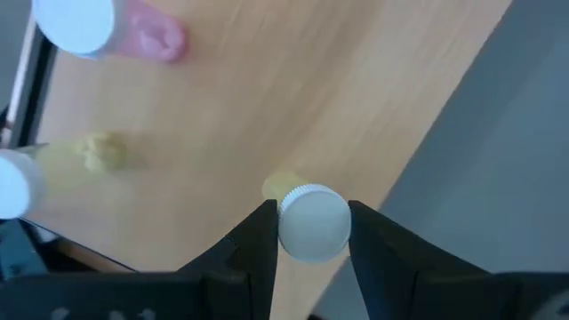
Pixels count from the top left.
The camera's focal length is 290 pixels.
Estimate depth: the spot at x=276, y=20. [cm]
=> 14.1 cm
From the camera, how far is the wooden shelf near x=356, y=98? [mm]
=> 149 mm
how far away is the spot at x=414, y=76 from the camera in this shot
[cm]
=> 14.4 cm
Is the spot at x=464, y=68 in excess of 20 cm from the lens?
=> No
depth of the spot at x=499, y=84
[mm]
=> 184 mm
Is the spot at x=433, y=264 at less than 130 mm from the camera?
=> Yes
